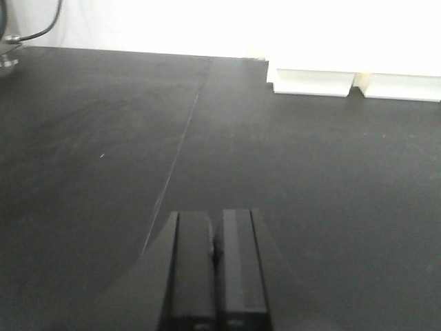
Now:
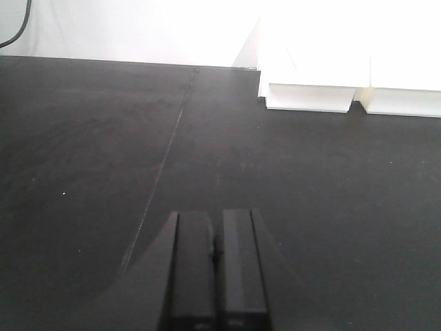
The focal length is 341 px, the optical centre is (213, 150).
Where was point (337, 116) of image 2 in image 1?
[338, 100]
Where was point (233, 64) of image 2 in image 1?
[243, 55]
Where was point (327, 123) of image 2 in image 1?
[329, 105]
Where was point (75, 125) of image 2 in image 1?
[105, 104]
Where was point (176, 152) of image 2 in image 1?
[195, 127]
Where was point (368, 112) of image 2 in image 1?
[366, 96]
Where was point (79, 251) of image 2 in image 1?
[118, 197]
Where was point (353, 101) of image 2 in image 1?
[352, 86]
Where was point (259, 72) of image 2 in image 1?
[267, 61]
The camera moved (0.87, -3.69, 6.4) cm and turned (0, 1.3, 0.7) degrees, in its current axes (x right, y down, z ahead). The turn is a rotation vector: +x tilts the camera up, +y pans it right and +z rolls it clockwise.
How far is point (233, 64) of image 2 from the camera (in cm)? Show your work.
In image 1: (243, 55)
Lens distortion: small
Corrected for the turn = (243, 55) rotated by (0, -1.3, -0.7) degrees = (234, 55)
Disparity in y = 55 - 64 = -9 px, too small to triangulate
Depth: about 72.9 cm
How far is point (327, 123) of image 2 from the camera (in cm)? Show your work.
In image 1: (329, 105)
Lens distortion: small
Corrected for the turn = (329, 105) rotated by (0, -1.3, -0.7) degrees = (320, 104)
Disparity in y = 104 - 123 = -19 px
Pixels from centre = 104 - 150 = -46 px
Depth = (focal length * move down - pixels from centre * move ahead) / disparity = (341 * (-3.69) - (-46) * 6.4) / (-19) = (-1258.29 - (-294.4)) / (-19) = -963.89 / (-19) = 50.7 cm
